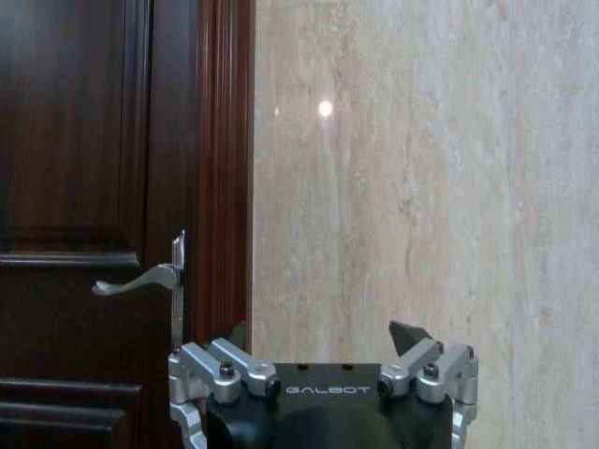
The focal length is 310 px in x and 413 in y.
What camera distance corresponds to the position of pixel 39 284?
42.3cm

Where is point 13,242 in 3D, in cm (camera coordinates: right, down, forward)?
(-41.8, 1.5, 43.5)

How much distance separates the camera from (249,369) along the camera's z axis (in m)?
0.124

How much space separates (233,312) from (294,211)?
0.090 m

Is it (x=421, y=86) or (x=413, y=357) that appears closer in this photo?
(x=413, y=357)

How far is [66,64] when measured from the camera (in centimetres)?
43.7

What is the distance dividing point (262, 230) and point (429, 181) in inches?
6.27

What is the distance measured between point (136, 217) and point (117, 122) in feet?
0.349

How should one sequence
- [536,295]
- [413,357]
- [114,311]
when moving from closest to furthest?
1. [413,357]
2. [536,295]
3. [114,311]

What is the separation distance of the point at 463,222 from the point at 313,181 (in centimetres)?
13.9

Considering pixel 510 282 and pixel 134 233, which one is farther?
pixel 134 233

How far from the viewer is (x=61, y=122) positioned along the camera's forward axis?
434 mm

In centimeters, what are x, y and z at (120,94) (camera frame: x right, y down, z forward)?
(-25.6, -14.1, 42.3)

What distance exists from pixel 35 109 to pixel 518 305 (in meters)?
0.633

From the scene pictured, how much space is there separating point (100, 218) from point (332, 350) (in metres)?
0.352

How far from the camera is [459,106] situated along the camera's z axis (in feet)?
0.905

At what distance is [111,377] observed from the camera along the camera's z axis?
40.4cm

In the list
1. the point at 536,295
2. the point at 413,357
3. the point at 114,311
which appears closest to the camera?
the point at 413,357

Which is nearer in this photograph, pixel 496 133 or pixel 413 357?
pixel 413 357

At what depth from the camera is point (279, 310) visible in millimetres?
287

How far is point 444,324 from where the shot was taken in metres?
0.268

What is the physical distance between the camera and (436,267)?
27.1cm

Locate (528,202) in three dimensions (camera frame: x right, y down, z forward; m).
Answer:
(0.200, -0.017, 0.265)
